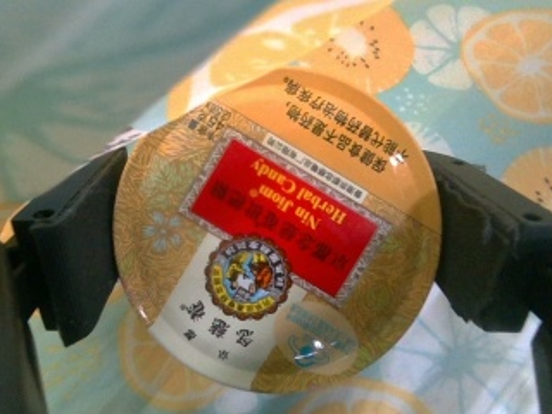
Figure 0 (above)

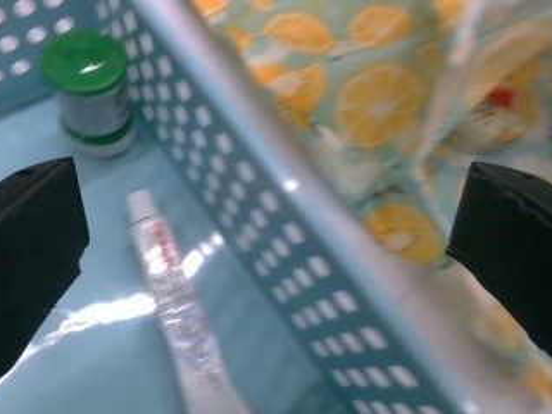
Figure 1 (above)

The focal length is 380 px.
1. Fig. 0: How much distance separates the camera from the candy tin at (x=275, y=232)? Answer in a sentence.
The candy tin at (x=275, y=232) is at a depth of 73 millimeters.
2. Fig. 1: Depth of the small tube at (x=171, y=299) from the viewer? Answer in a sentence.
The distance from the camera to the small tube at (x=171, y=299) is 165 millimeters.
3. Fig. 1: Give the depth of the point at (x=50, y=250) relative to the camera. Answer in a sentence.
Relative to the camera, the point at (x=50, y=250) sits at a depth of 69 millimeters.
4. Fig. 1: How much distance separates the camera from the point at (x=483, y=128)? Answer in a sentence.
The point at (x=483, y=128) appears at a camera distance of 249 millimeters.
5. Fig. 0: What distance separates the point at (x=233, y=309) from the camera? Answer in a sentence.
Looking through the camera, the point at (x=233, y=309) is about 74 millimeters away.
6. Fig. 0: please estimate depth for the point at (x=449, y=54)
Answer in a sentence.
The picture puts the point at (x=449, y=54) at a depth of 146 millimeters.
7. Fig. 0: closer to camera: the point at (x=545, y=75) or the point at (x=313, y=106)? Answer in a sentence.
In the depth comparison of the point at (x=545, y=75) and the point at (x=313, y=106), the closer one is the point at (x=313, y=106).
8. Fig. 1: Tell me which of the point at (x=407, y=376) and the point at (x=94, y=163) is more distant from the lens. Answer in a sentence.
Ranking the point at (x=407, y=376) and the point at (x=94, y=163) by depth, the farther comes out as the point at (x=94, y=163).
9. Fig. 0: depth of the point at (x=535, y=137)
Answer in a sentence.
Along the camera's viewing axis, the point at (x=535, y=137) is 135 millimeters out.
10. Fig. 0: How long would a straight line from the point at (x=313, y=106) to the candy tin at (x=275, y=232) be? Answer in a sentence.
The distance from the point at (x=313, y=106) to the candy tin at (x=275, y=232) is 25 millimeters.
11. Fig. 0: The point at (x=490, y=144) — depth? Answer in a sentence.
Relative to the camera, the point at (x=490, y=144) sits at a depth of 133 millimeters.
